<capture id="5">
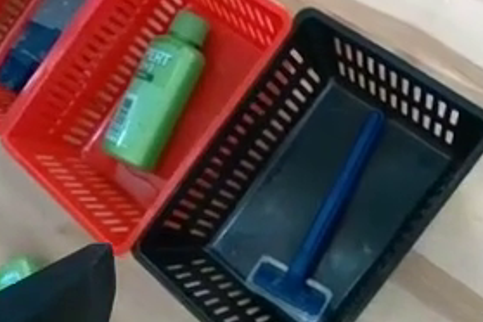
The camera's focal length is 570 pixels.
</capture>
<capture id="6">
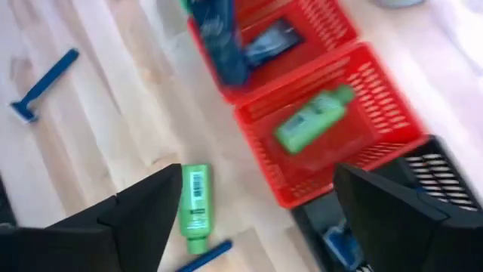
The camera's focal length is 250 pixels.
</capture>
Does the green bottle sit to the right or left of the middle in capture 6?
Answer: right
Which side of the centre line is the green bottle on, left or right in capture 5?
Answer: left
